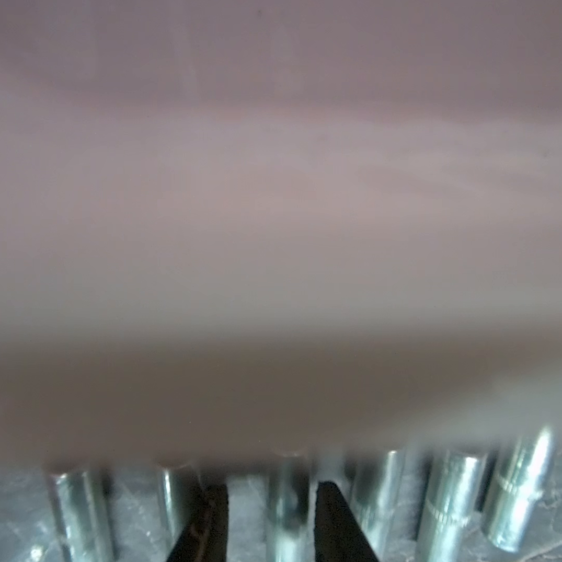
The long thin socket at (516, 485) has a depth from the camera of 4 inches.
